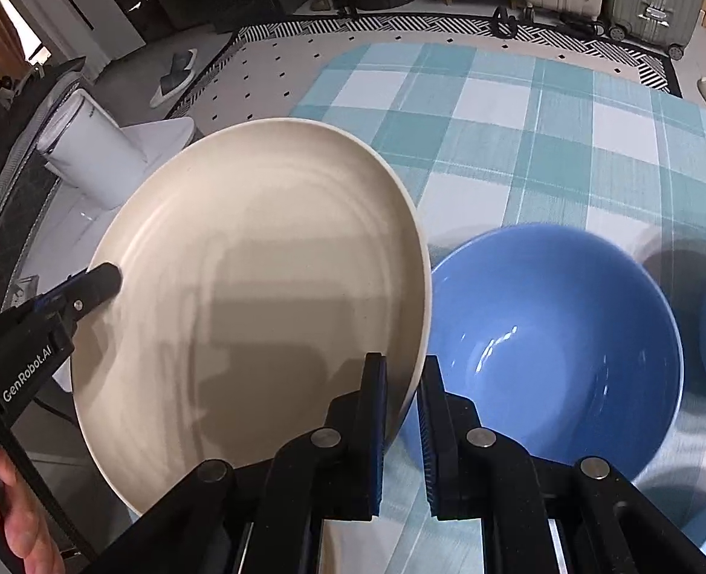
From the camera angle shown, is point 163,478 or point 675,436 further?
point 675,436

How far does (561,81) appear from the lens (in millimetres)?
327

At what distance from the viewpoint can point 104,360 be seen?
0.17m

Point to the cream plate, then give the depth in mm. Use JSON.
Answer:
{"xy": [260, 293], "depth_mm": 176}

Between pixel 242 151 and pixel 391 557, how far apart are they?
0.29 metres

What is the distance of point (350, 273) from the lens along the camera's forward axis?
0.16m

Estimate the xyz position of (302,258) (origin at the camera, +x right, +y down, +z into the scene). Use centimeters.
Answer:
(-2.4, -1.3, 17.3)

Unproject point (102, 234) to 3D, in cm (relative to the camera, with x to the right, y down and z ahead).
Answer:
(-51.0, -9.8, 61.9)

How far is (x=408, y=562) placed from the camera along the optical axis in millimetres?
220

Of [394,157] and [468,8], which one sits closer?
[394,157]

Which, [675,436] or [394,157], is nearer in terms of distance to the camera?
[675,436]

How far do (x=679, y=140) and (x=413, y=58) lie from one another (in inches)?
13.35

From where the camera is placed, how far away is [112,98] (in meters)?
1.82

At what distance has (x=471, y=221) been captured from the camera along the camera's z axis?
30.2cm

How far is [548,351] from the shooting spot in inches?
9.30

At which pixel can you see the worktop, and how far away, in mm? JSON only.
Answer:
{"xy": [532, 130], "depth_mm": 316}

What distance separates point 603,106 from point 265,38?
1614mm

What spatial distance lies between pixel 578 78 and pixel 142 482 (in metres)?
0.53

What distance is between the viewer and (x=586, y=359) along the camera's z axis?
0.22 metres
